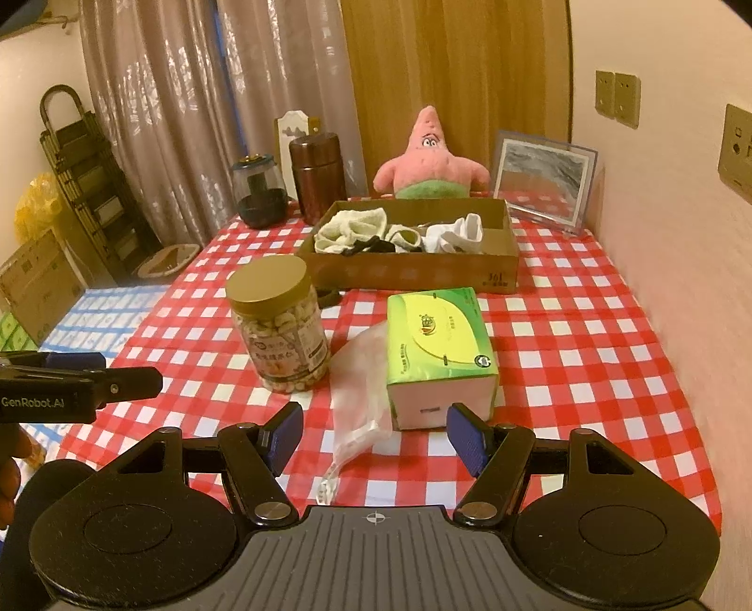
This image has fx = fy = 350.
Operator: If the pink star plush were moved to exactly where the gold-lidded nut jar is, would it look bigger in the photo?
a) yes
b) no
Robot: a
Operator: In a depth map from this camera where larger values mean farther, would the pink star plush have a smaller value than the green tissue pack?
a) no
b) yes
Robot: a
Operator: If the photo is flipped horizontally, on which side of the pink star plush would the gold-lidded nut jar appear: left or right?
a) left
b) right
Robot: b
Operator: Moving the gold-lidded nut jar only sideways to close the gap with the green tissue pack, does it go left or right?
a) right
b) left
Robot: a
